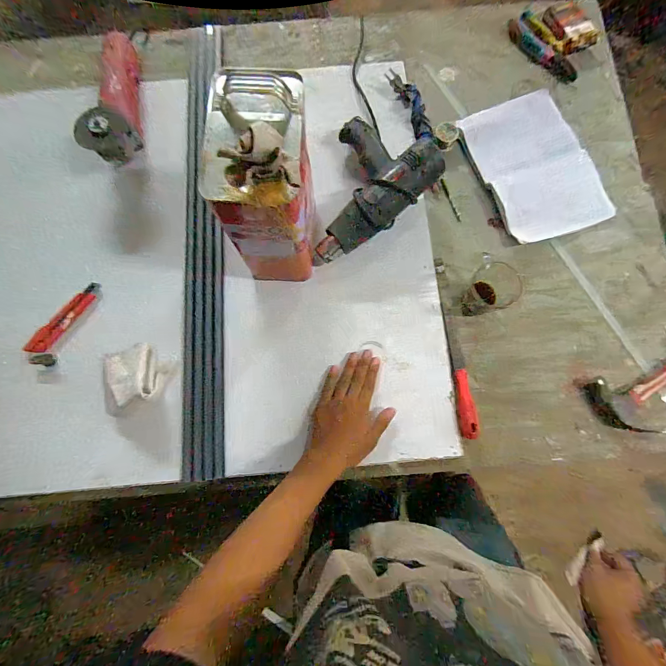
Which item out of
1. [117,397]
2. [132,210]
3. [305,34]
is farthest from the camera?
[305,34]

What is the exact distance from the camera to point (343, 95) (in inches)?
26.39

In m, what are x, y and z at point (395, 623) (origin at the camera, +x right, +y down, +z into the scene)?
(0.054, 0.250, 0.296)

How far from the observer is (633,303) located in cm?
59.5

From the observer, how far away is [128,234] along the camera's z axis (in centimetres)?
65.0

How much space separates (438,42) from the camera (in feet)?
2.301

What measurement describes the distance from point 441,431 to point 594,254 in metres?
0.425

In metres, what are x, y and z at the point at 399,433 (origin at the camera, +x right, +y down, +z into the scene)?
(0.103, 0.157, 0.536)

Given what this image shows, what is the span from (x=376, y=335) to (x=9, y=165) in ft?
2.709

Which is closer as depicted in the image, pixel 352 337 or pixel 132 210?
pixel 352 337

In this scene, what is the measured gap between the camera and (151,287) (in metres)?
0.687

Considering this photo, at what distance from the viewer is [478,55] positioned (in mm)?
699

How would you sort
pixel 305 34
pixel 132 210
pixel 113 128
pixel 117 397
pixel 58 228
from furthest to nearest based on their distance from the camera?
pixel 58 228, pixel 305 34, pixel 132 210, pixel 113 128, pixel 117 397

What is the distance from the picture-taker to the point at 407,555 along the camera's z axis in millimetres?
462

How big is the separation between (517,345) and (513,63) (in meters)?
0.574

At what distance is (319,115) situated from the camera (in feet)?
2.165

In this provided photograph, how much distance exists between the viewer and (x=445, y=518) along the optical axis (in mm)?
630

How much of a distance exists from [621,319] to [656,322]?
0.056 meters

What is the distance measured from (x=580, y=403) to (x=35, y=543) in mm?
711

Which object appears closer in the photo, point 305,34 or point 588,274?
point 588,274

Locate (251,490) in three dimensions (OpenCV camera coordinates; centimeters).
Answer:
(-12.3, 23.8, 52.1)

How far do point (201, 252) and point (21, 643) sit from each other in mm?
504

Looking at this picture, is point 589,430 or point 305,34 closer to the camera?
point 589,430
